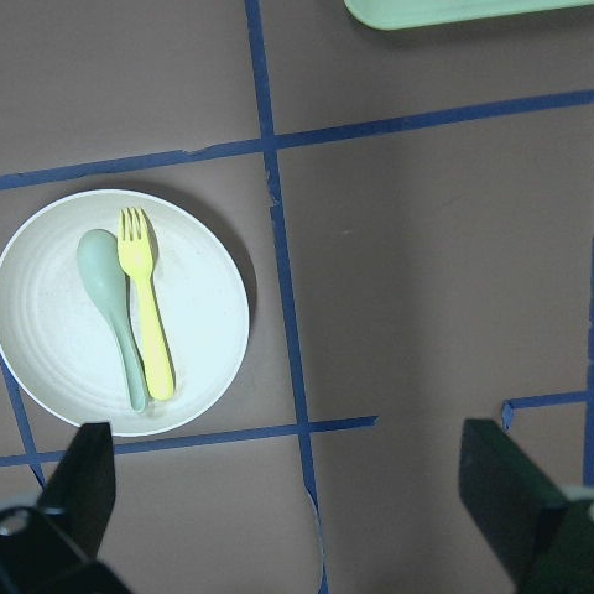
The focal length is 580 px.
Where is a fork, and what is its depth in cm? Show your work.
Pixel: (136, 256)
Edge pixels: (128, 208), (159, 398)
Size in pixels = sqrt((159 - 128)^2 + (398 - 208)^2) = 193 px
True size: about 15.3 cm
Distance = focal length * true size / size in pixels = 580 * 15.3 / 193 = 46.0 cm
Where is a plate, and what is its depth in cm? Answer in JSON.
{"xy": [56, 343], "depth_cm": 46.7}
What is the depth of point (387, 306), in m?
0.454
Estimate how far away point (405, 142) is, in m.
0.417
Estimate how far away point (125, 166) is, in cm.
42.9
